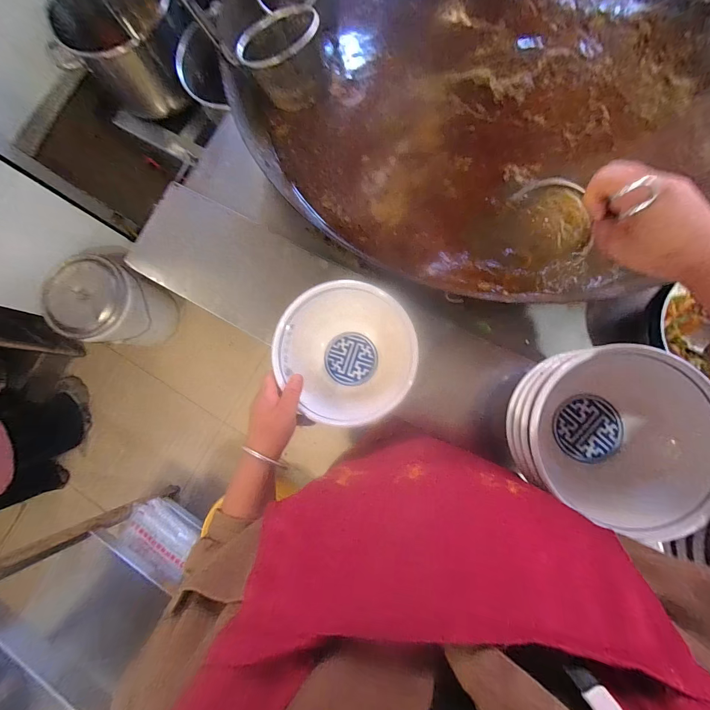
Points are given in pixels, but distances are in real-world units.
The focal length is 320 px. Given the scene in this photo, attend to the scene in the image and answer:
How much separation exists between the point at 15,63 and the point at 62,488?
1.508 metres

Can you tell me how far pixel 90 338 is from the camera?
119.6 cm

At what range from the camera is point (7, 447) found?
1.080 metres

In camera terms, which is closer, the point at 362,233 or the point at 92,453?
the point at 362,233

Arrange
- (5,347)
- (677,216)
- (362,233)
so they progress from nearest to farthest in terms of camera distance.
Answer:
(677,216) → (362,233) → (5,347)

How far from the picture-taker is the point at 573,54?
0.532 metres

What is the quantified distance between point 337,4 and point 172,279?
577 millimetres

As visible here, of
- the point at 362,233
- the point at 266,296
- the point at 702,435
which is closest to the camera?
the point at 702,435

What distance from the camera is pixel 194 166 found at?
2.094ft

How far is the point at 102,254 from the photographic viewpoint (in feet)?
3.773

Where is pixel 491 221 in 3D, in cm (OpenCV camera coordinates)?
(21.7, -21.2, 51.3)

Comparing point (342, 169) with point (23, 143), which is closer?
point (342, 169)

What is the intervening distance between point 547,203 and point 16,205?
1600 millimetres

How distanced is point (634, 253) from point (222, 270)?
1.871 feet

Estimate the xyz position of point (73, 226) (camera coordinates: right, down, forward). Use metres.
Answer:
(-1.118, -0.512, 1.288)

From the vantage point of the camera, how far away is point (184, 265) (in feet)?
1.888

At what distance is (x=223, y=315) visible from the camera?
1.889ft

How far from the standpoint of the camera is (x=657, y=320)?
45.8 centimetres

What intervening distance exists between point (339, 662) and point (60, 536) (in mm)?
1140

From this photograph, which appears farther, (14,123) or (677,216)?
(14,123)

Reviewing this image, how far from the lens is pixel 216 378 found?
4.917ft

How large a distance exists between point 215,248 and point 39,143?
1.132m

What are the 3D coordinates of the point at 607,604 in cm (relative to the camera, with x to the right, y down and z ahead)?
(13.7, 13.5, 17.6)
